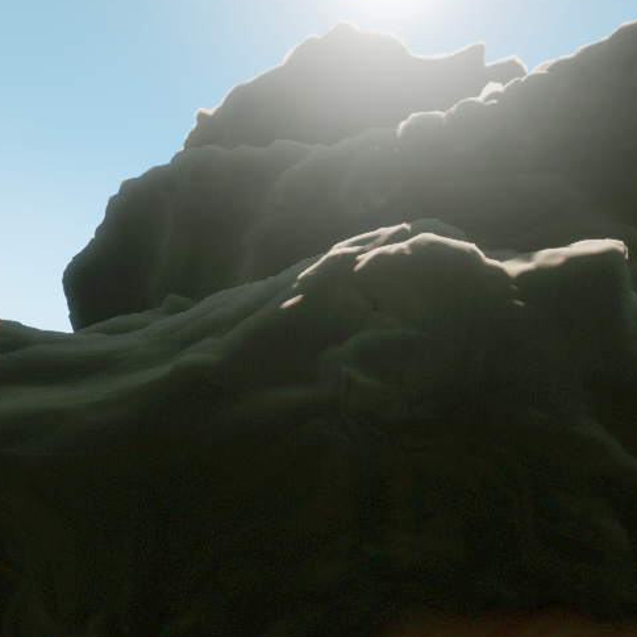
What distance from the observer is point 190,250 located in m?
26.9

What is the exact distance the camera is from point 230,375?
401 inches

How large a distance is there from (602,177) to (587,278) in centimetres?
1178

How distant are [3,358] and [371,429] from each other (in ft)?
40.0

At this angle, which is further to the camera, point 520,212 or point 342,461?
point 520,212

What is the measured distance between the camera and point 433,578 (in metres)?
9.27

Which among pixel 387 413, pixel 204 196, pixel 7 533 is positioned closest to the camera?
pixel 387 413

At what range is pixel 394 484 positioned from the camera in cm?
924

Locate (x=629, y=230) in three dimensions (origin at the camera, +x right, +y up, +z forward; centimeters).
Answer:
(1054, 298, 1362)

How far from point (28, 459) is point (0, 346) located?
8459 mm

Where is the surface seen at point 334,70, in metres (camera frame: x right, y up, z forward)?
(1.81, 26.80, 43.96)

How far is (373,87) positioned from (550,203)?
119 ft

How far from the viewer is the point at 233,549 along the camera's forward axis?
9028 millimetres

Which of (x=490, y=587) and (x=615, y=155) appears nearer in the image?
(x=490, y=587)

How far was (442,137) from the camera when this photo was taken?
1882cm

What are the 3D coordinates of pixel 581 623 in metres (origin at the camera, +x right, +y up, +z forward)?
(5.24, -6.03, 8.46)

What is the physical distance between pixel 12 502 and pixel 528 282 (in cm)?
1211

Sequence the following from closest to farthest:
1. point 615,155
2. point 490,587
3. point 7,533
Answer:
point 490,587, point 7,533, point 615,155

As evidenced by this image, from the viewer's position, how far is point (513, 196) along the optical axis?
53.8 ft

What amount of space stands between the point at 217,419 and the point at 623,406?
8.29 meters

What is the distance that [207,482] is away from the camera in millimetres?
8730

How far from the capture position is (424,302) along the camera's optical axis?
1000 centimetres

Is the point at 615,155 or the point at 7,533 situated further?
the point at 615,155
